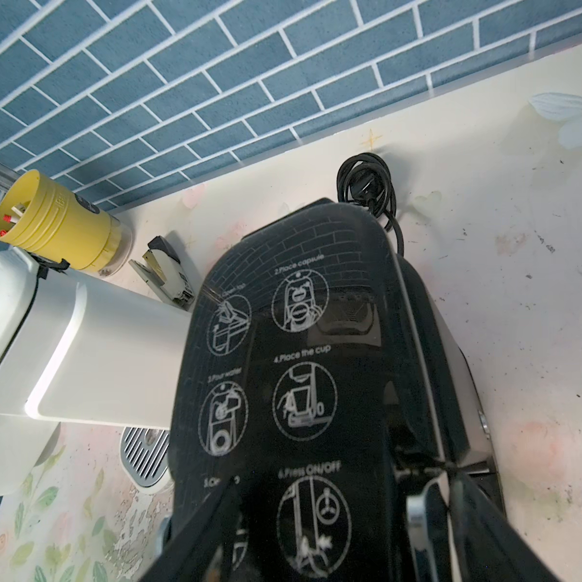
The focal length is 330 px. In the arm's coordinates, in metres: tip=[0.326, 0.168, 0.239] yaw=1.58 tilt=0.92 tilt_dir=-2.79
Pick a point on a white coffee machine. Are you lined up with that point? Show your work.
White coffee machine: at (16, 363)
Going straight down, the gripper lands at: (337, 489)
Offset right in the picture ≈ -0.262 m
Offset up in the picture ≈ 0.061 m
Picture right, in the arm's axes = (cos(yaw), sin(yaw)) = (cos(1.58), sin(1.58)) = (-0.009, 1.000)
Picture up, in the arm's axes = (-sin(yaw), cos(yaw)) = (-1.000, -0.009)
Move = offset right × picture right + offset up × picture up = -0.262 × (-0.009, 1.000) + 0.061 × (-1.000, -0.009) = (-0.059, -0.263) m
New position = tip + move = (0.326, 0.168) + (-0.059, -0.263) = (0.267, -0.095) m
Length of the move = √((-0.059)² + (-0.263)²) = 0.270 m
Lined up (within 0.02 m)? 0.270 ≥ 0.02, so no
